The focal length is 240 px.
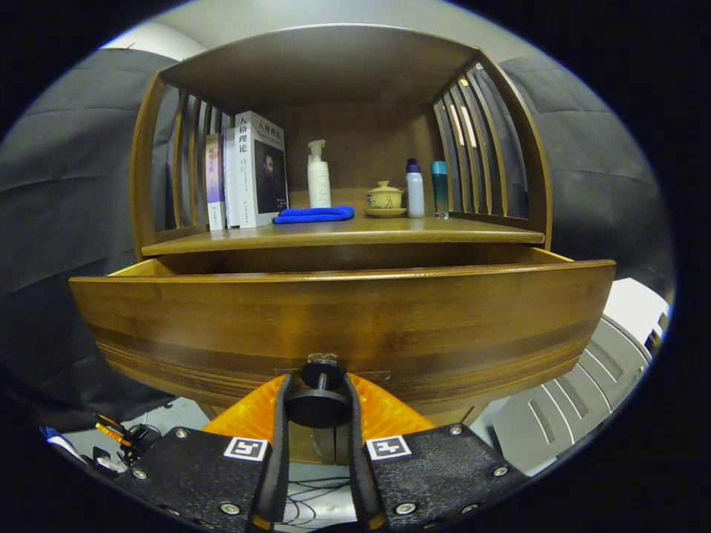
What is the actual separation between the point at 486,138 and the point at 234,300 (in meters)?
0.47

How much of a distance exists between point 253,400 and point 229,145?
0.48 metres

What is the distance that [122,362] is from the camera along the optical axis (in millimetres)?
130

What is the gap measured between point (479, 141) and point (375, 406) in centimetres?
45.4

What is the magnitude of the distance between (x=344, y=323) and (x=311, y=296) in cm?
2.3

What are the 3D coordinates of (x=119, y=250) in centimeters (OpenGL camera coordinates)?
(-80.5, 7.9, -54.1)

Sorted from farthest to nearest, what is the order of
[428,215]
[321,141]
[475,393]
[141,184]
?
[428,215], [321,141], [141,184], [475,393]

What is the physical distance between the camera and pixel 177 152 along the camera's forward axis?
11.51 inches

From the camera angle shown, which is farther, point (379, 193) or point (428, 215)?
point (428, 215)

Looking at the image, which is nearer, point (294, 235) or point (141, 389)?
point (294, 235)

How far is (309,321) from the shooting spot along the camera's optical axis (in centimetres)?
11.9

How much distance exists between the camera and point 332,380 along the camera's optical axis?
0.390ft

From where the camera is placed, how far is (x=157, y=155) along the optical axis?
65.4 centimetres

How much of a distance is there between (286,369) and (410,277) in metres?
0.09

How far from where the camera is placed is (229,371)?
0.420 feet

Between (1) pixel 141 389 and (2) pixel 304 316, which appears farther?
(1) pixel 141 389

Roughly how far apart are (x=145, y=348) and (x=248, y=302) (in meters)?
0.12

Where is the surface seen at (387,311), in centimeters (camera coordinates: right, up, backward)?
(1.6, -2.5, -11.8)

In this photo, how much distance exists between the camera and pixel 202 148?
0.37 metres

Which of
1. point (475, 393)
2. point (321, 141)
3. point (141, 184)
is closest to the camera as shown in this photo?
point (475, 393)

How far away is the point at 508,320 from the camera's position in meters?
0.12

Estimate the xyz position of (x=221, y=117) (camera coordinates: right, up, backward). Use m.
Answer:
(-0.291, 0.417, -0.404)

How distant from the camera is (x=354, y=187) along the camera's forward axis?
551mm
